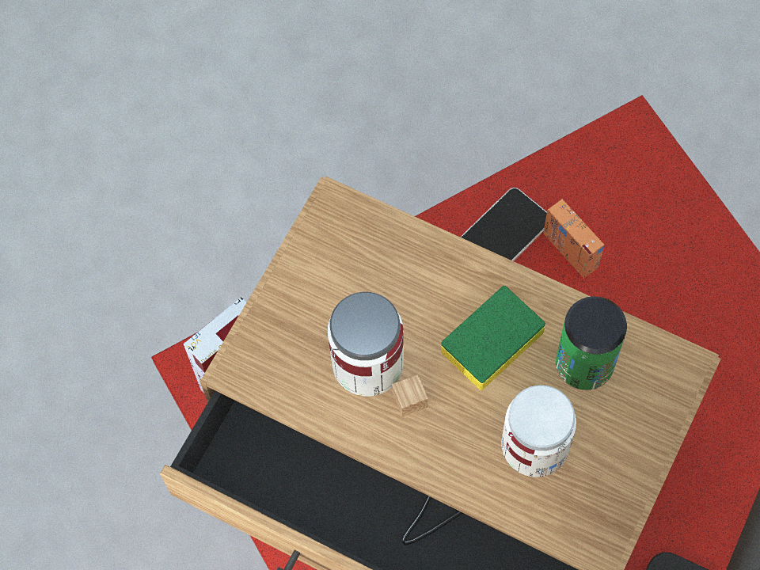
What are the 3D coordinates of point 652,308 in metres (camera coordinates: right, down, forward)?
(0.370, 0.032, 2.123)

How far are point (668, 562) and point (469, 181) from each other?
108.1 cm

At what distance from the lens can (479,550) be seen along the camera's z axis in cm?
178.5

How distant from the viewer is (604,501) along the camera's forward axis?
1706mm

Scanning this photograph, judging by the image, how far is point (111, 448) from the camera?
2.700 m

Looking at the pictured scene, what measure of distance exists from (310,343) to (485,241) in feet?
1.489

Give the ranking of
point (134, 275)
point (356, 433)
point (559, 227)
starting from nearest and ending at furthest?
1. point (356, 433)
2. point (559, 227)
3. point (134, 275)

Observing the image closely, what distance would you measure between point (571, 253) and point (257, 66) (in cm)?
106.9

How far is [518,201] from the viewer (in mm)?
2182

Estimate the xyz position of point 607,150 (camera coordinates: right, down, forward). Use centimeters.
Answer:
(32.3, -19.0, 222.0)

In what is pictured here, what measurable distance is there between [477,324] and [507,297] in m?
0.048

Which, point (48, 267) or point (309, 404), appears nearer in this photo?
point (309, 404)

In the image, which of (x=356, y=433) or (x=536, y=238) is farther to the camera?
(x=536, y=238)

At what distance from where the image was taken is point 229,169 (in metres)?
2.910

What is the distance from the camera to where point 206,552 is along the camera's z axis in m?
2.625

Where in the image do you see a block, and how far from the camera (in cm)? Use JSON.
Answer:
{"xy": [410, 395], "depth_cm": 172.6}

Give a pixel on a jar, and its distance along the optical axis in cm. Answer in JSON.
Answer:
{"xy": [538, 431], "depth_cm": 162.9}

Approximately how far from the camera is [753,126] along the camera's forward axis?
2.922 metres

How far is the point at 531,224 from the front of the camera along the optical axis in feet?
7.111
